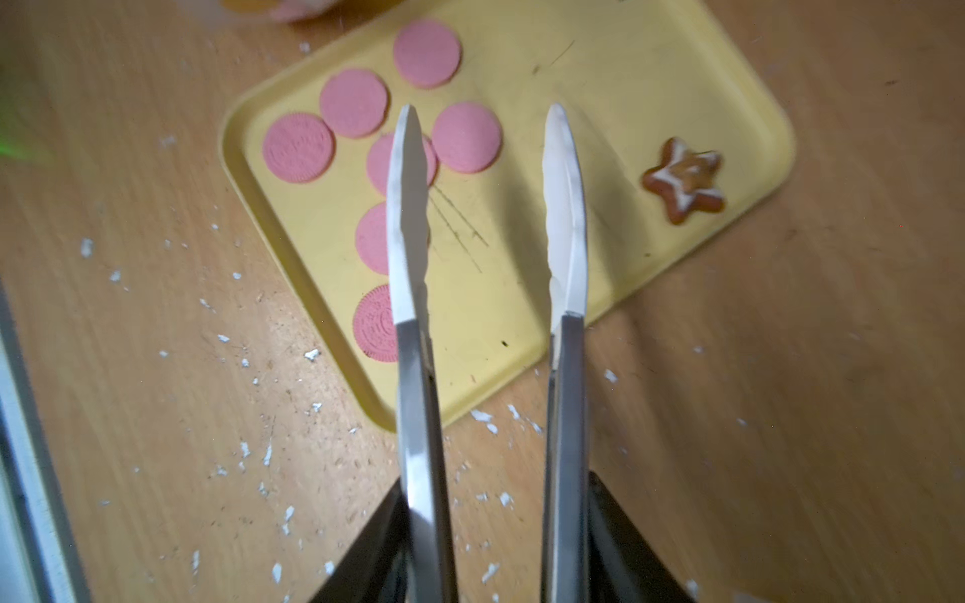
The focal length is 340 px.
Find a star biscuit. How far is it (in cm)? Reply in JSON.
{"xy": [685, 177], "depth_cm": 20.2}
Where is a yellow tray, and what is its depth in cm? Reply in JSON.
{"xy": [626, 63], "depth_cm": 22.4}
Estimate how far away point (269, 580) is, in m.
0.187
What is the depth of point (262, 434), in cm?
19.5
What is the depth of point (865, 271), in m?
0.213
